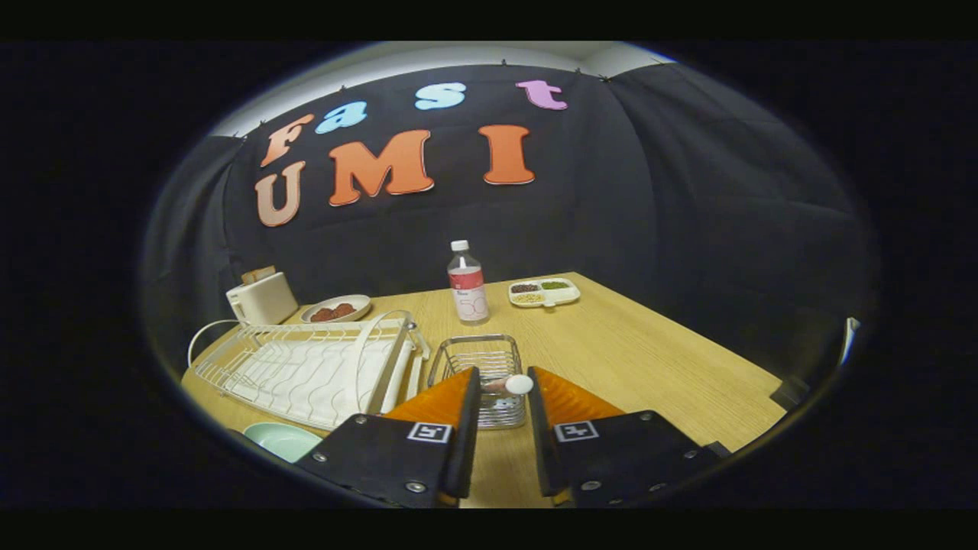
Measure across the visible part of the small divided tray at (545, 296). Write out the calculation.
True size ≈ 15.9 cm
Edges: (509, 296), (578, 289)
Size in pixels = √((578 - 509)² + (296 - 289)²) = 69 px
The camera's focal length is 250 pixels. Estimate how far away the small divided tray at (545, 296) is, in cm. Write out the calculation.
Distance = focal length × true size / size in pixels = 250 × 15.9 / 69 = 57.6 cm
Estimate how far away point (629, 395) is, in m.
0.246
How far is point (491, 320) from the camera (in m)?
0.483
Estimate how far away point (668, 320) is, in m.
0.375
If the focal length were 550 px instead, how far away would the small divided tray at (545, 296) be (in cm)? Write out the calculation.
Distance = focal length × true size / size in pixels = 550 × 15.9 / 69 = 126.7 cm
